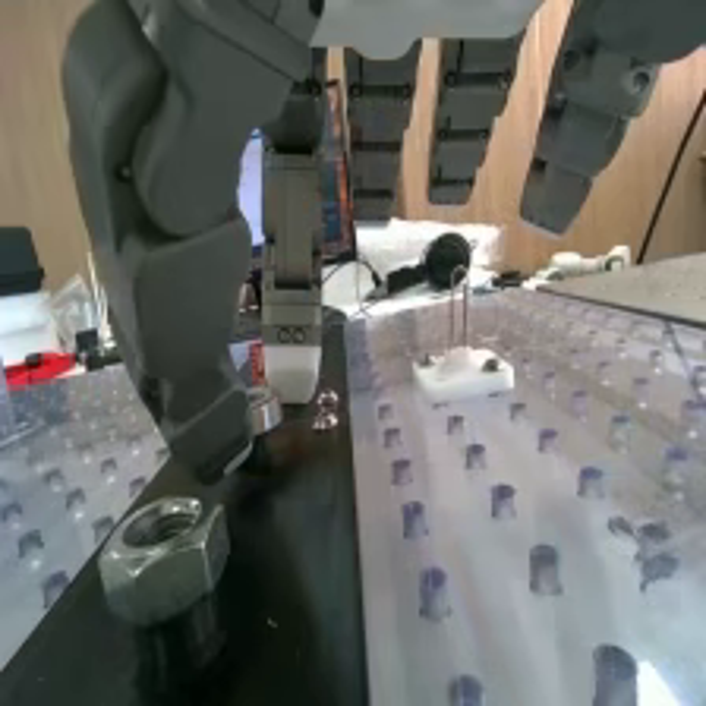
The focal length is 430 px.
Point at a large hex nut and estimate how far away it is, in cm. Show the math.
Pixel: (168, 556)
Endpoints: (148, 504), (183, 608)
Span in the image = sqrt((183 - 148)^2 + (608 - 504)^2) = 110 px
True span ≈ 1.8 cm
Distance = focal length * true span / span in the image = 430 * 1.8 / 110 = 7.0 cm
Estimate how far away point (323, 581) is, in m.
0.086
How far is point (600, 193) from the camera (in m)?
2.616
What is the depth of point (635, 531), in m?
0.095
